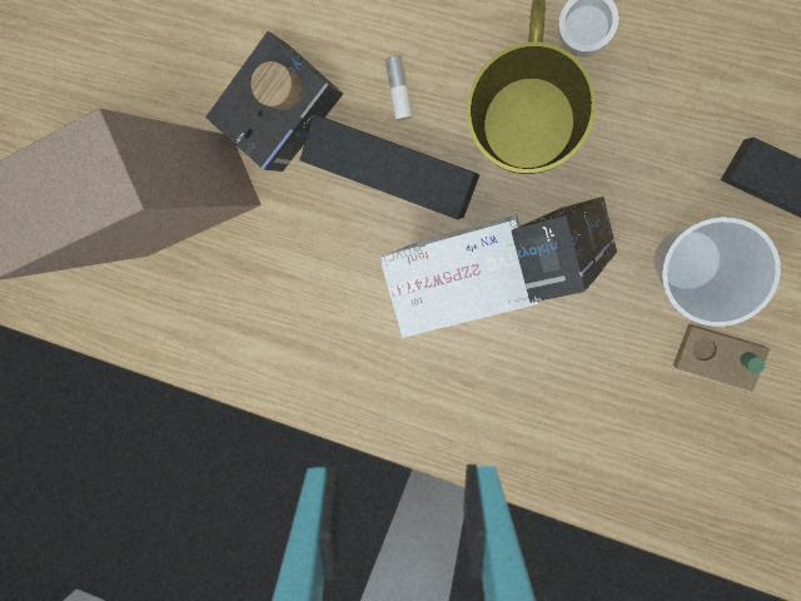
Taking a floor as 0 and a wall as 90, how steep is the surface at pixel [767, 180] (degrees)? 0
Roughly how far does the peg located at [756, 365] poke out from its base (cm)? 2
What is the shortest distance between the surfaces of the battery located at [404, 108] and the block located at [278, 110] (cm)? 4
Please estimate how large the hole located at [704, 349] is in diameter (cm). 2
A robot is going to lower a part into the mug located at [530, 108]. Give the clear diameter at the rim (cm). 8
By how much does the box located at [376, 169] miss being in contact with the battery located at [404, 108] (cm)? 2
